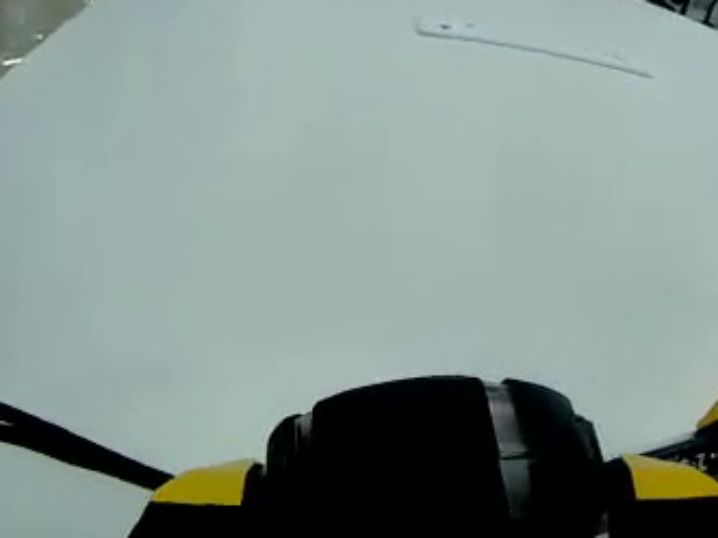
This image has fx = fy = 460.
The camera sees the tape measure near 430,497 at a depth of 7.4 cm.
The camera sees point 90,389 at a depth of 17.0 cm.
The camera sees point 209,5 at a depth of 46.8 cm.
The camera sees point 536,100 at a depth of 35.7 cm.
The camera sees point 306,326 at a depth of 19.9 cm.
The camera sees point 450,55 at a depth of 40.2 cm.
